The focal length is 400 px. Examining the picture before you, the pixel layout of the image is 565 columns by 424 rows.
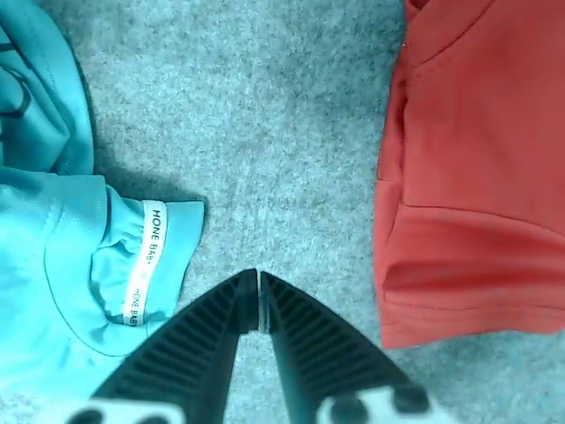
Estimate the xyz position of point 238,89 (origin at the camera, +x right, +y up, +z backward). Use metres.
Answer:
(-0.018, 0.054, -0.175)

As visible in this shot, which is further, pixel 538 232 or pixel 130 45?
pixel 538 232

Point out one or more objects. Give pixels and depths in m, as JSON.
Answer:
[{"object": "teal shirt", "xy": [53, 265], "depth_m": 0.180}]

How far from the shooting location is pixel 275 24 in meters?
0.165

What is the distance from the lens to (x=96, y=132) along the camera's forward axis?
181 mm

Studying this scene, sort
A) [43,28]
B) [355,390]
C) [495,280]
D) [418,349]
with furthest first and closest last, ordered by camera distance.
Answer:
1. [418,349]
2. [495,280]
3. [43,28]
4. [355,390]

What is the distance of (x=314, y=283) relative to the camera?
0.215 m

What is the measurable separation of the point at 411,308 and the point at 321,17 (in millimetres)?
152

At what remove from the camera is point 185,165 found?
0.188m

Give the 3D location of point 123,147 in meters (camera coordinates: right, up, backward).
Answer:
(-0.073, 0.031, -0.184)

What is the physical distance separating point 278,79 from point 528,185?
0.129 m

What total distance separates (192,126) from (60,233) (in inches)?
2.82

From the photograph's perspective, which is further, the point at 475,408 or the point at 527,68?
the point at 475,408

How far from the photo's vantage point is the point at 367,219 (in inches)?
7.94

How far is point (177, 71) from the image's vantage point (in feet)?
0.562

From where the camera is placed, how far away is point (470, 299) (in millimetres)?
212

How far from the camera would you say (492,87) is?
176 millimetres

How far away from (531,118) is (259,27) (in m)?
0.127
